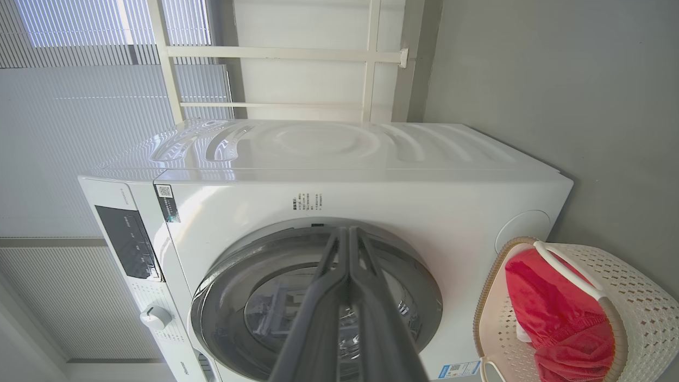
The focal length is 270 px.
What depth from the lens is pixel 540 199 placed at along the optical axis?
442mm

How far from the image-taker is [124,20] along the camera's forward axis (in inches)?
38.37

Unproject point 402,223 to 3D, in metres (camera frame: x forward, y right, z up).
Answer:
(0.451, 0.108, -0.056)

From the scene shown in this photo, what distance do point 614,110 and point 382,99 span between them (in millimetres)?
868

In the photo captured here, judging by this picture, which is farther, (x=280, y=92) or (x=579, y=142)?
(x=280, y=92)

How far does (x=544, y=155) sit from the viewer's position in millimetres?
507

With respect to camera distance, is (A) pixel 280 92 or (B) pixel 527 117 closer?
(B) pixel 527 117

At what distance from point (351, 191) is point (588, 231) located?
1.300 ft

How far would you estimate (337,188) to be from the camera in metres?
0.406

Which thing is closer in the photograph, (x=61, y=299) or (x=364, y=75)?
(x=364, y=75)

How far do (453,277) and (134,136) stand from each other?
4.536 ft

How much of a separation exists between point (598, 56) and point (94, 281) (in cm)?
223.1

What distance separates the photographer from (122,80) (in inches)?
42.07

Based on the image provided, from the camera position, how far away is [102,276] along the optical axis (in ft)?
4.776

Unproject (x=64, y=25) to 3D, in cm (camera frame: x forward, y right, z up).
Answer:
(96.9, -107.6, 64.8)

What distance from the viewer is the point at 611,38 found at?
376 mm

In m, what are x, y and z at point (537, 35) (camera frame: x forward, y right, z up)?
(0.521, 0.403, 0.317)

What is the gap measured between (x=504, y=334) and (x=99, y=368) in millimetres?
2543

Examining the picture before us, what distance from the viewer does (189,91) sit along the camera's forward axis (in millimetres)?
1075

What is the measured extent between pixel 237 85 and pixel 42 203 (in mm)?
1184

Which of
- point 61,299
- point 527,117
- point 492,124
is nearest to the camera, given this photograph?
point 527,117

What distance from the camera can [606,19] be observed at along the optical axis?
380 mm

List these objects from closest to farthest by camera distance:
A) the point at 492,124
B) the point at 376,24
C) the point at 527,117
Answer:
the point at 527,117
the point at 492,124
the point at 376,24
